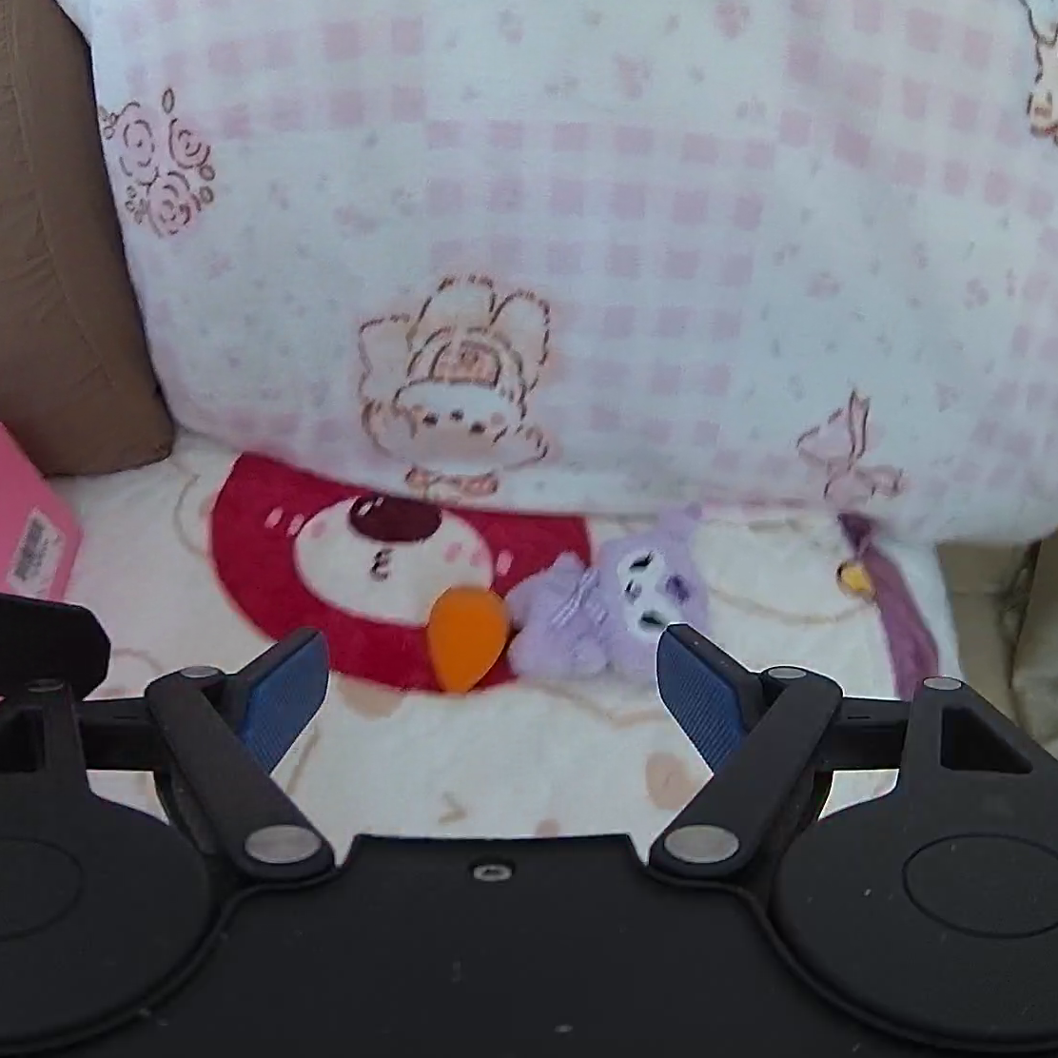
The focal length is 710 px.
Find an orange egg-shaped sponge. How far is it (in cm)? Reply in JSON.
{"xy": [463, 634], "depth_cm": 33.6}
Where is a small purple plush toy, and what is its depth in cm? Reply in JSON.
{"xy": [610, 602], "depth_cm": 33.3}
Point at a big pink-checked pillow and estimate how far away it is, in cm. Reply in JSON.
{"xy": [638, 154], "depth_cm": 26.6}
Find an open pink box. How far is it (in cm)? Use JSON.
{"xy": [21, 526], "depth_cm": 33.4}
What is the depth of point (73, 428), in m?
0.389
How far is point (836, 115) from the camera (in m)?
0.235
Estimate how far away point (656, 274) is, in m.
0.303
